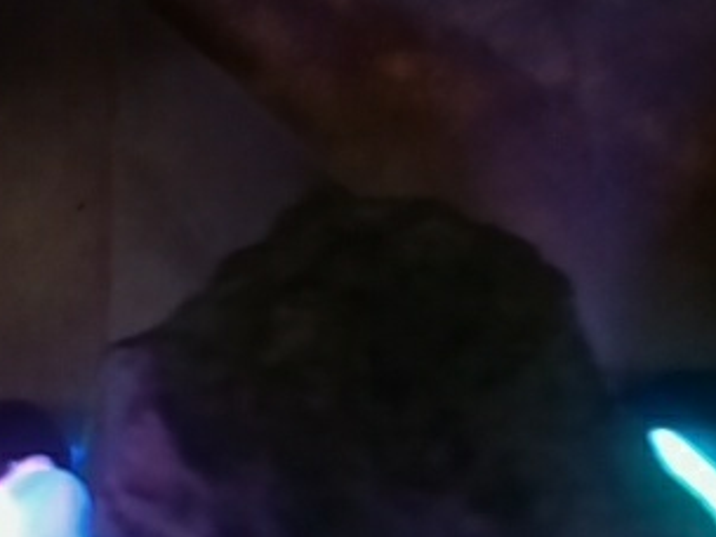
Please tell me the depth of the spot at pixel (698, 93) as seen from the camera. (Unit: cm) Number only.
6.1
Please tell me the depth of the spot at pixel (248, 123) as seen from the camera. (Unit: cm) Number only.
7.1
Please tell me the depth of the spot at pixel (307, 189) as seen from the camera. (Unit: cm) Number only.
7.1
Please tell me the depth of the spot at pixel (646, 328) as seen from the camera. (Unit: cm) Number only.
6.9
